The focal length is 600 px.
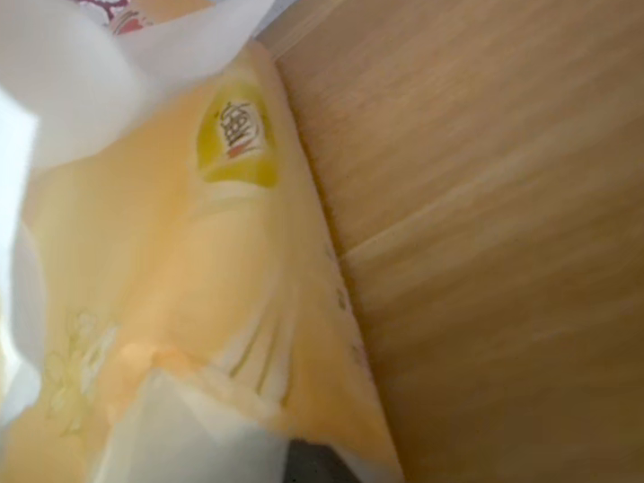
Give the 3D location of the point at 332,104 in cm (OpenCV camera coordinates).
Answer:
(0.2, -3.7, 18.1)

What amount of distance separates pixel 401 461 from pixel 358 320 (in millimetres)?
29

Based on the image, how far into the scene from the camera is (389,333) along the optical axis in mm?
141

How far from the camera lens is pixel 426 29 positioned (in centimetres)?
16.9

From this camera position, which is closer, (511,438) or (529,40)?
(511,438)

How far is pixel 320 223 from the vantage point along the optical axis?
0.152 metres

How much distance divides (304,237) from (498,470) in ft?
0.162

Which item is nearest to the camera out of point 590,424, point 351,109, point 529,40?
point 590,424

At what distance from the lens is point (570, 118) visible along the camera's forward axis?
0.135 metres

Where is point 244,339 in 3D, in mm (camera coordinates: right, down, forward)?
(-14, 16, 110)

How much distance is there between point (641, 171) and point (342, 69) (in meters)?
0.083

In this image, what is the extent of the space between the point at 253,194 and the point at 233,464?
5.1 centimetres

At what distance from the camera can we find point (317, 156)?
178 mm

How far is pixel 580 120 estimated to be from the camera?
5.27 inches

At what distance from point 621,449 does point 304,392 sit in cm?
4.4

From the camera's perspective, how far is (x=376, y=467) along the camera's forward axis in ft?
0.388

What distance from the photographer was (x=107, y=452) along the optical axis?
9.9cm

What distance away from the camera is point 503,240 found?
13.4 cm

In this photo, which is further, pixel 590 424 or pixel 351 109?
pixel 351 109

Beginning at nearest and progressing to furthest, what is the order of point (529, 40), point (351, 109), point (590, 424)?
1. point (590, 424)
2. point (529, 40)
3. point (351, 109)

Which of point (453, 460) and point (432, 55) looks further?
point (432, 55)

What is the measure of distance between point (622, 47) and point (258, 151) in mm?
71

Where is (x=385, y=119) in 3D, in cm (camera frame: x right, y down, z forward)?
(1.5, -3.0, 16.6)
